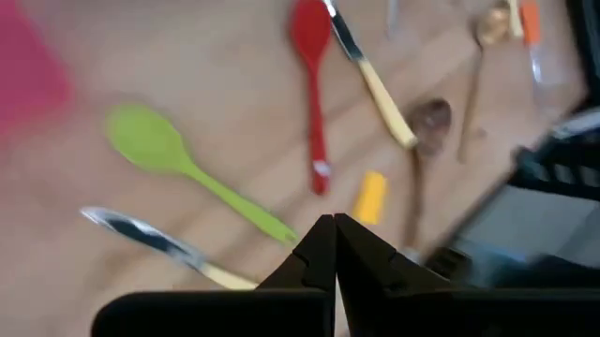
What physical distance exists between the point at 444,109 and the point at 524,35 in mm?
191

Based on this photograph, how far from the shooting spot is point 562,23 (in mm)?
449

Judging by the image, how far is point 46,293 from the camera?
23.6 centimetres

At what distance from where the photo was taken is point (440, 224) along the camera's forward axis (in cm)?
39.7

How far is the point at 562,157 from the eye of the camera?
0.603 metres

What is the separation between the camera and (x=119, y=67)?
239 millimetres

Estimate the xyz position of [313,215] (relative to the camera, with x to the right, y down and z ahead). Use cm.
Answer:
(1.2, 4.7, 32.2)

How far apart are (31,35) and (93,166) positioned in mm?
100

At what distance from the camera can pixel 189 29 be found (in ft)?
0.837

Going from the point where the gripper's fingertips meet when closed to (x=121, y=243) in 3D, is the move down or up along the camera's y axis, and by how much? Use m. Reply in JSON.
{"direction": "down", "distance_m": 0.042}

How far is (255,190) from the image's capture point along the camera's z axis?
294 mm

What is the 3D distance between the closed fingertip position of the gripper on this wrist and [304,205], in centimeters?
20.7

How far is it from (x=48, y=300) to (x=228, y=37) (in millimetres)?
261

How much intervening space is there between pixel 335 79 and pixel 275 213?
0.151m

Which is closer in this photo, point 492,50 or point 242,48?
point 242,48

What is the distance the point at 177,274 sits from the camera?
0.898 feet

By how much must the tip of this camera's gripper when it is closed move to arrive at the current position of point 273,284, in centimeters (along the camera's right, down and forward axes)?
(-1.6, 0.3, -4.9)

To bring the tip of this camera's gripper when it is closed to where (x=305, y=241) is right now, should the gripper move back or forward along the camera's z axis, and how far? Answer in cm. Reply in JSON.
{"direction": "back", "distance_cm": 2.8}

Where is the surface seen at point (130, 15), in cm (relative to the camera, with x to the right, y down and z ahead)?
(-13.6, -12.4, 23.7)

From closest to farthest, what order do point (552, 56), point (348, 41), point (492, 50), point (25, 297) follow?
point (25, 297) → point (348, 41) → point (492, 50) → point (552, 56)

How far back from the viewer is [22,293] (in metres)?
0.230

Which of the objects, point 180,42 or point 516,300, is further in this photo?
point 180,42

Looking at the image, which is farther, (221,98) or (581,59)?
(581,59)

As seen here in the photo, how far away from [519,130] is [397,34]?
25.4 cm

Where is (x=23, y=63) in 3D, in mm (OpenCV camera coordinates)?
(-199, -78, 215)

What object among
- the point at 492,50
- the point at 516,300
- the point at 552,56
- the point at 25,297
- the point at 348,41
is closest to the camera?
the point at 516,300

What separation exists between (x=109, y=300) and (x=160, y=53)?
0.696 feet
